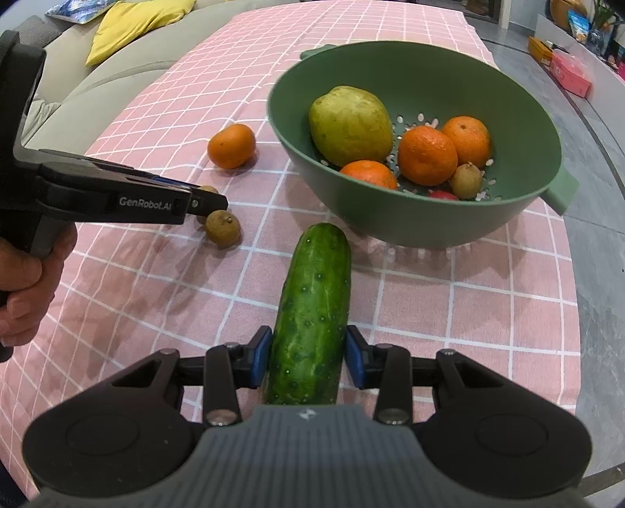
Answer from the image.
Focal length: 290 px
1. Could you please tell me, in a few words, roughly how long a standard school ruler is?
About 30 centimetres
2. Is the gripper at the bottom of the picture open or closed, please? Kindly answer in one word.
Open
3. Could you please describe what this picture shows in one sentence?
A gripper reaches toward a table with a pink checked cloth, where a green colander of fruit, a cucumber and some loose fruit sit, while a hand holds another gripper at the left.
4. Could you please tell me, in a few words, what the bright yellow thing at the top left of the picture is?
A yellow cushion or cloth
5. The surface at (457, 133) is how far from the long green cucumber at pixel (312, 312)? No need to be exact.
It's about 18 cm.
